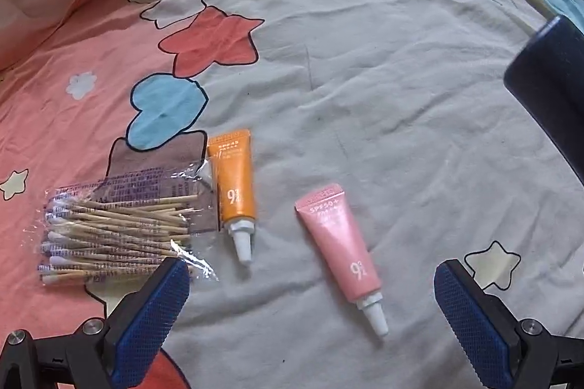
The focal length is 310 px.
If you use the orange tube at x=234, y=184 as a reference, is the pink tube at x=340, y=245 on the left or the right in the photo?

right

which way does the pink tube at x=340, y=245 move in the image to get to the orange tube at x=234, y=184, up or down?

up

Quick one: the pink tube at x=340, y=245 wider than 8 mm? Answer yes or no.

yes

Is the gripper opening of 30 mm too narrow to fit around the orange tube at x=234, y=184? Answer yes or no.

no

